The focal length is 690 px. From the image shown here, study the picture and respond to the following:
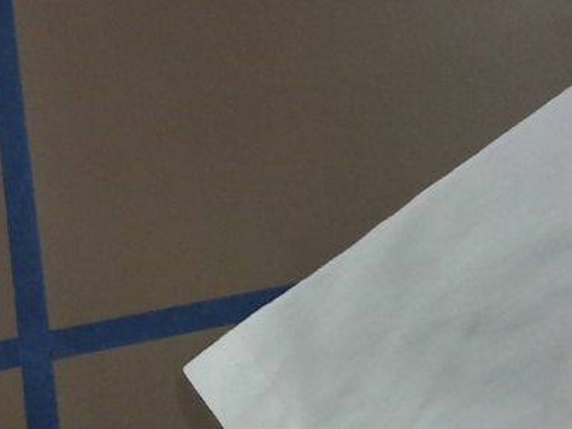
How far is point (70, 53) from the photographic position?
0.26 metres

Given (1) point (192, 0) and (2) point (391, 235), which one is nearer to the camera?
(2) point (391, 235)

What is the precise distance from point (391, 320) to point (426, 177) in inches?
2.17

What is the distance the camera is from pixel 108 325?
0.23 meters

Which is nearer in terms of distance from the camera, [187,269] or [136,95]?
[187,269]

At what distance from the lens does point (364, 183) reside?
0.810ft

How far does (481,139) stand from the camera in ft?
0.84

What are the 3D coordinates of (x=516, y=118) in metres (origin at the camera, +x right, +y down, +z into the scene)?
(0.087, -0.036, 0.258)

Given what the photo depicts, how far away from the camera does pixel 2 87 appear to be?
254 mm

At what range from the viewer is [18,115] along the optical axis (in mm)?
251

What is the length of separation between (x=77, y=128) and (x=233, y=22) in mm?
71

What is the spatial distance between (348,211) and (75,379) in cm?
10.7

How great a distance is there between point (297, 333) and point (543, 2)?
167 millimetres

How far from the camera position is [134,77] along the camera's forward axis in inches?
10.15

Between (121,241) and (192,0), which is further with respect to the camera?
(192,0)

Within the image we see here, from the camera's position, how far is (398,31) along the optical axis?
0.882 feet

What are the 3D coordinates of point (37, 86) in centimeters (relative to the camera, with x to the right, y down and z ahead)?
(-9.0, -4.6, 25.5)

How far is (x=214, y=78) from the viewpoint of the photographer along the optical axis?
0.849ft

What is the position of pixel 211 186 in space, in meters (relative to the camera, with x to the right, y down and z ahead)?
(-0.026, -0.010, 0.244)

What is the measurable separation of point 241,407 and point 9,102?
137 mm

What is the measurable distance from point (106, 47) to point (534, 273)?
0.18m
